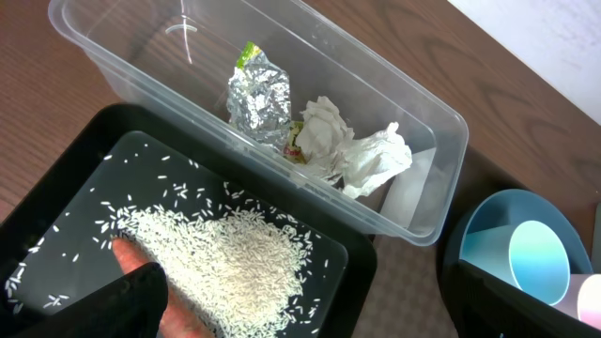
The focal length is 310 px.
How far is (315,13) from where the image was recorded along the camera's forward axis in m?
0.25

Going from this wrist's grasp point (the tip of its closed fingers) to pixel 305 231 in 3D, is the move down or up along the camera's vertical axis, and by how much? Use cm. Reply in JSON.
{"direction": "down", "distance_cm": 2.8}

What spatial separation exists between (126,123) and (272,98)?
13.1 cm

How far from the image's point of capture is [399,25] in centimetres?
42.0

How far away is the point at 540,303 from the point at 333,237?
0.821 feet

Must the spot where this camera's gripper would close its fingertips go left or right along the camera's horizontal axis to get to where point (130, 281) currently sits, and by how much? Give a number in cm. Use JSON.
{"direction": "left", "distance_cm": 4.3}

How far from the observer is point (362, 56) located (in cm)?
26.7

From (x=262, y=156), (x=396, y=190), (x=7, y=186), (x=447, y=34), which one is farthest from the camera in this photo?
(x=447, y=34)

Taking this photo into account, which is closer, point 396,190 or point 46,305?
point 46,305

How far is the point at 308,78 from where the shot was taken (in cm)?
31.6

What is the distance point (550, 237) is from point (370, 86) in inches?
9.07

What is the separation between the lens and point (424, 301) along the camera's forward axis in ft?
1.08

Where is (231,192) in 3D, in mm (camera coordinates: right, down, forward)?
(-68, 22, 290)

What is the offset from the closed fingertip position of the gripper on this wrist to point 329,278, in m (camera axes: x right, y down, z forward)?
(0.027, 0.075, 0.209)

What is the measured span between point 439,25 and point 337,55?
0.866 feet

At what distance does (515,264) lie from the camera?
31.9 cm

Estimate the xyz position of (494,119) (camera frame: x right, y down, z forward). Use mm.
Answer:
(277, -72, 437)

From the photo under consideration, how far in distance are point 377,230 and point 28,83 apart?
325mm

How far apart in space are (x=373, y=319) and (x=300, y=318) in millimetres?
77

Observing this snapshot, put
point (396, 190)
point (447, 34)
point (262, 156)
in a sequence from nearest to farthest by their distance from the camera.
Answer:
point (262, 156) < point (396, 190) < point (447, 34)

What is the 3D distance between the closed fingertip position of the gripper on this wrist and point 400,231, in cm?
15.7

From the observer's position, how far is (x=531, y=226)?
29.2cm

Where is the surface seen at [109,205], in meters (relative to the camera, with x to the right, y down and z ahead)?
(-0.163, 0.030, 0.255)

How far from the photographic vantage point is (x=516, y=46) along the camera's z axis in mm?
475

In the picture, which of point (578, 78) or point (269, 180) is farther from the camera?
point (578, 78)

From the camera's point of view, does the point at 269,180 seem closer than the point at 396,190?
Yes

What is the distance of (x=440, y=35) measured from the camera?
1.450 feet
